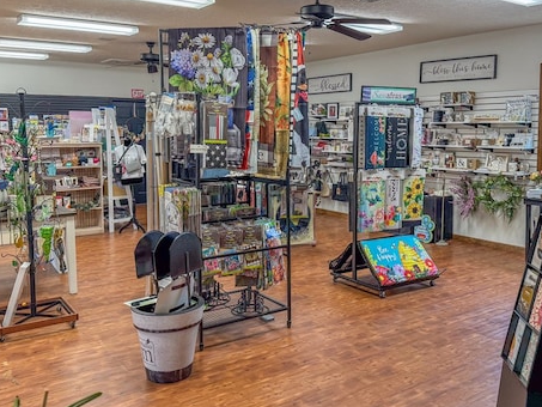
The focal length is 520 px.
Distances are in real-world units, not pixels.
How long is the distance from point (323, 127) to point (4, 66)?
19.8ft

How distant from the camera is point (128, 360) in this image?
146 inches

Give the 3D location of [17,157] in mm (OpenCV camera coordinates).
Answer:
(-1990, -365, 4109)

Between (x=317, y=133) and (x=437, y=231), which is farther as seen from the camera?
(x=317, y=133)

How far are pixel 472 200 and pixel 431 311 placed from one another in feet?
10.1

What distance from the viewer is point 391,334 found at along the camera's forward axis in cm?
412

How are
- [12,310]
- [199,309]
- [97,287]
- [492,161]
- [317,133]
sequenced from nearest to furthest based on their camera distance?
[199,309]
[12,310]
[97,287]
[492,161]
[317,133]

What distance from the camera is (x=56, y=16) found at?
19.6 feet

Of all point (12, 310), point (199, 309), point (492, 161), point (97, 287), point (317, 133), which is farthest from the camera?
point (317, 133)

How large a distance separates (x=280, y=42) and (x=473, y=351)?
2.67m

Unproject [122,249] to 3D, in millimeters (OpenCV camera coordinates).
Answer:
(-1981, 609, 7046)

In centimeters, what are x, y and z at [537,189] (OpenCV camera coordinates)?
(293, -15, 563)

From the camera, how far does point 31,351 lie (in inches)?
153

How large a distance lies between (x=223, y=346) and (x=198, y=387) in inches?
23.9

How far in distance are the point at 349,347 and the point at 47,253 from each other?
2542mm

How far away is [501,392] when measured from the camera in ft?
8.38

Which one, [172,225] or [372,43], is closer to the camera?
[172,225]

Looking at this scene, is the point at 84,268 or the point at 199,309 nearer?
the point at 199,309

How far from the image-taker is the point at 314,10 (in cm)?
469

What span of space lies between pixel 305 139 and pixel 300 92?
0.40 metres

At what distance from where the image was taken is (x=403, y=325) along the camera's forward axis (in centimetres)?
431

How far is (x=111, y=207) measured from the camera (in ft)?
27.0

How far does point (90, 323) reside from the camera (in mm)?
4408
